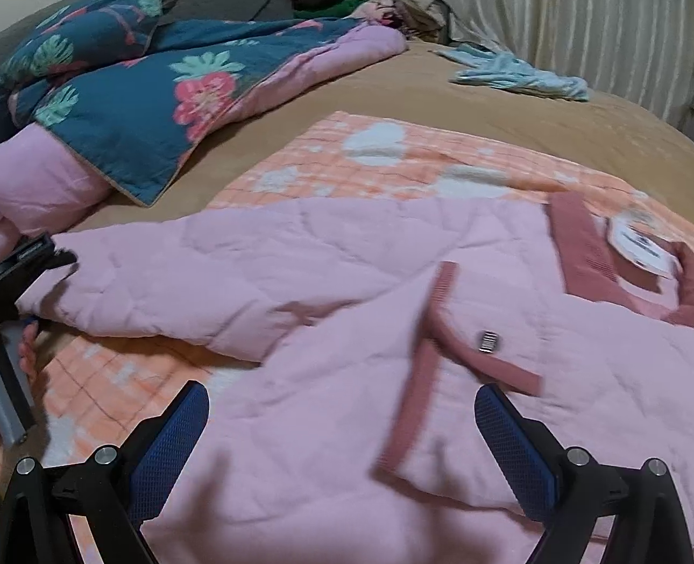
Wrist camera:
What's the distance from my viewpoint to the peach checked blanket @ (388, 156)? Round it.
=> ~42 centimetres
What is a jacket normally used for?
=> It is worn on the upper body to keep warm.
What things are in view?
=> Jacket, checked blanket, floral bedding, light blue cloth, bed, curtain, gripper jaws
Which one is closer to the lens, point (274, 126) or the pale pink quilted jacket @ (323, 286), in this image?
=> the pale pink quilted jacket @ (323, 286)
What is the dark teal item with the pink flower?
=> It is a piece of floral-print bedding.
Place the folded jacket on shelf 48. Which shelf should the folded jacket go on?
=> The folded jacket should go on shelf 48.
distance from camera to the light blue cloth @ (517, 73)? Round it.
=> ~70 centimetres
